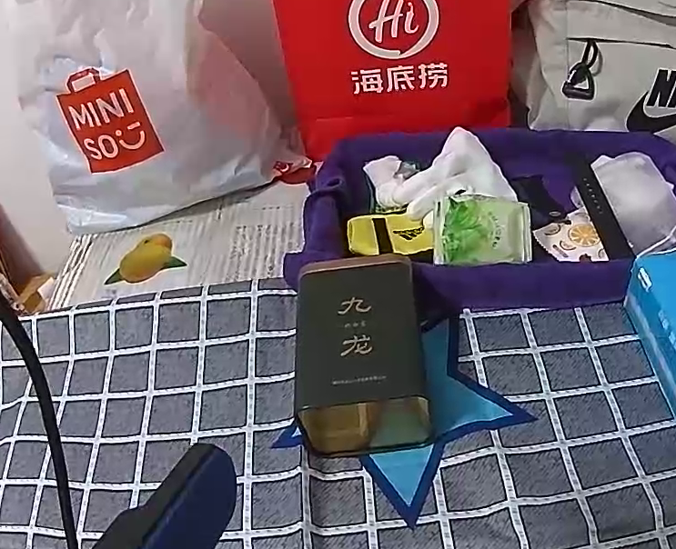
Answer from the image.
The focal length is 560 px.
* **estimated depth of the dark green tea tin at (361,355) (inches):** 13.0
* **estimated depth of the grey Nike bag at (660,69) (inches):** 19.0
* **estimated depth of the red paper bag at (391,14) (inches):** 19.3
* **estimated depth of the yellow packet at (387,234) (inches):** 18.1
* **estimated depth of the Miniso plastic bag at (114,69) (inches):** 17.2
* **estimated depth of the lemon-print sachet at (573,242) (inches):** 17.2
